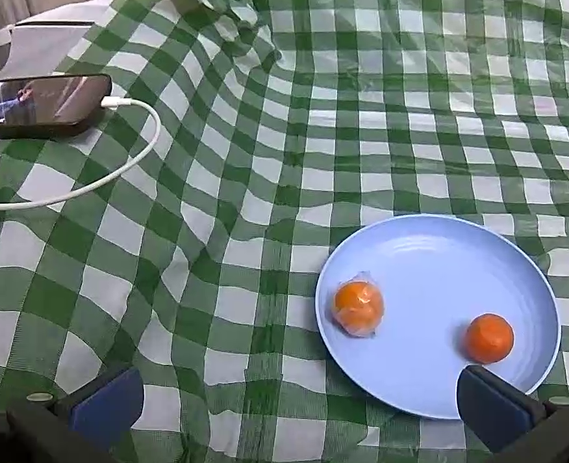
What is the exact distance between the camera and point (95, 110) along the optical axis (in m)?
0.321

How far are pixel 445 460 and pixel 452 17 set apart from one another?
21.55 inches

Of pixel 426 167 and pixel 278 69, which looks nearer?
pixel 426 167

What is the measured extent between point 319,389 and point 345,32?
467 millimetres

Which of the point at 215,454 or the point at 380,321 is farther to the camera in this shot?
the point at 380,321

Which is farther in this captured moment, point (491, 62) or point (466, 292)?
point (491, 62)

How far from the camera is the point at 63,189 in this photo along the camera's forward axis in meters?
0.293

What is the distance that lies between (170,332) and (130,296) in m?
0.055

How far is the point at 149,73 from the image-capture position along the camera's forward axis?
41.4cm

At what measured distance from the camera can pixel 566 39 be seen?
56.3 cm

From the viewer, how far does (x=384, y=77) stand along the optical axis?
613mm

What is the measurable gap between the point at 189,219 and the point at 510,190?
333 millimetres

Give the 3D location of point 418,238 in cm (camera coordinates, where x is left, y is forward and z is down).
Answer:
(-11.9, 42.0, 0.6)

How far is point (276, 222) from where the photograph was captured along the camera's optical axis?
44.8cm

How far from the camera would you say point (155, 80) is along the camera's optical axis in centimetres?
41.8

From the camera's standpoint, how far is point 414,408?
30.9 centimetres

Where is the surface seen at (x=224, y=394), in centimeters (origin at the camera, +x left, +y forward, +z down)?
(4.2, 31.6, 11.1)

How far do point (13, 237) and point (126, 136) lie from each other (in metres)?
0.141

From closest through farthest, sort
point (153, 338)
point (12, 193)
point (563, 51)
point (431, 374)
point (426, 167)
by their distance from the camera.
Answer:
point (12, 193), point (153, 338), point (431, 374), point (426, 167), point (563, 51)

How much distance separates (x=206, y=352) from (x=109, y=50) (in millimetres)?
288

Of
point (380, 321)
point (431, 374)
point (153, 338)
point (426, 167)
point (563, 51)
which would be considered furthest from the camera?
point (563, 51)

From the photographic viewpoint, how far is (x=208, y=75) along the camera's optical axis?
501 mm

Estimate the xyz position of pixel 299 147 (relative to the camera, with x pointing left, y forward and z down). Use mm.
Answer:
(-17, 532, -94)
